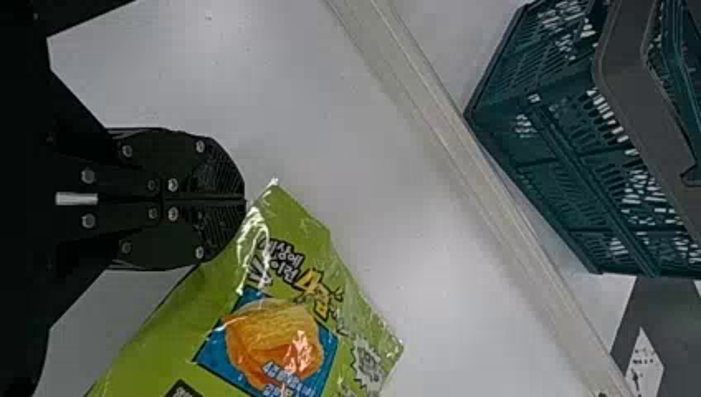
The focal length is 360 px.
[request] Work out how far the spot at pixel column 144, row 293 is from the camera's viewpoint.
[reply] 207 millimetres.
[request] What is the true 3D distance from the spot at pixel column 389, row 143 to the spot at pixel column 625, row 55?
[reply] 175 millimetres.
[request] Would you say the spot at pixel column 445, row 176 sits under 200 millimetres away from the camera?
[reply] No.
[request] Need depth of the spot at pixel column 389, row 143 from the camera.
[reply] 309 millimetres.
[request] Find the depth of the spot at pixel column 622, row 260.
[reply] 419 millimetres.
